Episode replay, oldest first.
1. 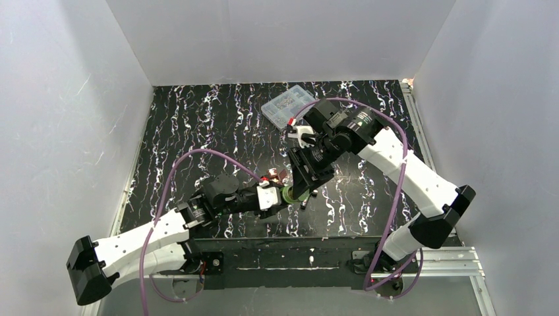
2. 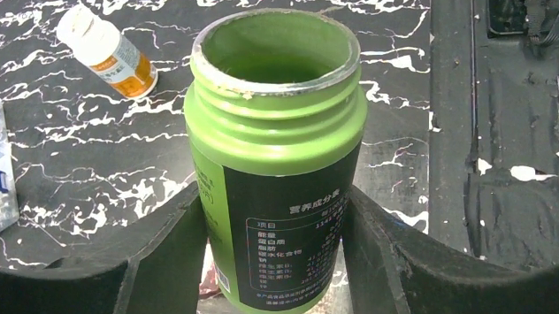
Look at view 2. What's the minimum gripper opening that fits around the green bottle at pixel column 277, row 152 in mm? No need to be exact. 42 mm.
